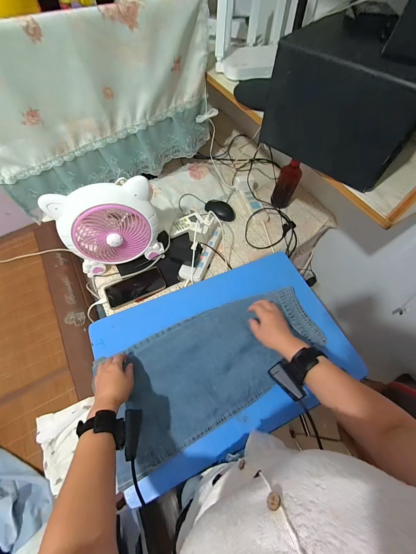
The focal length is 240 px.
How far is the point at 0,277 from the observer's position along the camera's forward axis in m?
1.00

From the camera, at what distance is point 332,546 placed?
16.8 centimetres

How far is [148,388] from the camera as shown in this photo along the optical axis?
537 millimetres

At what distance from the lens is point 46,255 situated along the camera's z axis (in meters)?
1.06

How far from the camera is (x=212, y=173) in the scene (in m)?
0.88

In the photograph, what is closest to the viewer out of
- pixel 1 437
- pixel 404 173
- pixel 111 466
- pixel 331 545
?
pixel 331 545

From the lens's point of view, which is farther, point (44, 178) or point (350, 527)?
point (44, 178)

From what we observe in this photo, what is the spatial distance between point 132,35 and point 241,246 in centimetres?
57.5

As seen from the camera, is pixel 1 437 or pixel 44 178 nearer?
pixel 44 178

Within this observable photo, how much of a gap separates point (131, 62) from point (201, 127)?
280 mm

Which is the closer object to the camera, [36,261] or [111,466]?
[111,466]

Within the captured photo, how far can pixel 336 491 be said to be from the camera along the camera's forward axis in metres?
0.19

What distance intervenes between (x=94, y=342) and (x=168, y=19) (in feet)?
2.52

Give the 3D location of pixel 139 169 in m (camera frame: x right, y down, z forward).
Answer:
(-0.229, -0.357, 0.796)

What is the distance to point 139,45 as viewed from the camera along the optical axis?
55.8cm

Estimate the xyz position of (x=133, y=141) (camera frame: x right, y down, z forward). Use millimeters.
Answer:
(-221, -405, 715)

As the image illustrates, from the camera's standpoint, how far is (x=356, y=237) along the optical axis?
2.595 ft

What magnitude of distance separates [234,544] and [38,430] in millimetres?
838

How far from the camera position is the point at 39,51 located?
19.10 inches

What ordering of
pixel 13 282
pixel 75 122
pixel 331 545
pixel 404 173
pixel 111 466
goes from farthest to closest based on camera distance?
pixel 13 282, pixel 75 122, pixel 404 173, pixel 111 466, pixel 331 545

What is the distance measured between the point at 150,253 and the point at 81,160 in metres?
0.33

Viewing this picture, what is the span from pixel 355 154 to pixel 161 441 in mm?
659

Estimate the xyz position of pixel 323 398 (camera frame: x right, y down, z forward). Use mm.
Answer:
(192, 204, 399)
